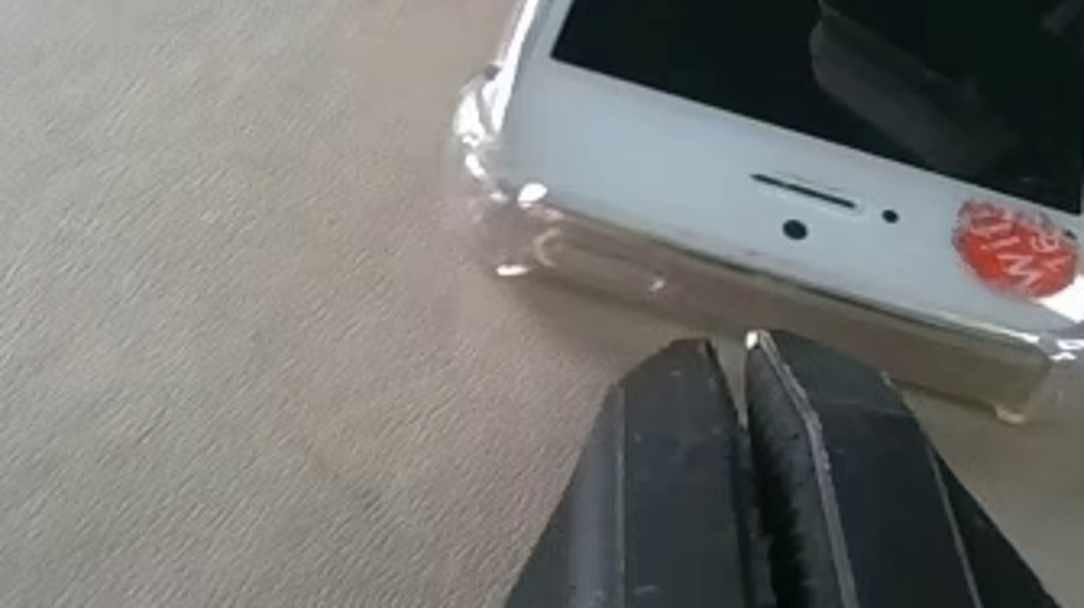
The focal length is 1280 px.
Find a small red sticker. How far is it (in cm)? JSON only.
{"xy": [1020, 253], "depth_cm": 10.9}
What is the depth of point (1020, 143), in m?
0.117
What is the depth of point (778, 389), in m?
0.092
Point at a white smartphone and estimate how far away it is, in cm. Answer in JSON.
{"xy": [813, 50], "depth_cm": 12.0}
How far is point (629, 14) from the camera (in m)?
0.119
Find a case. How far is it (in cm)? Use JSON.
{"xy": [1072, 302], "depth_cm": 10.6}
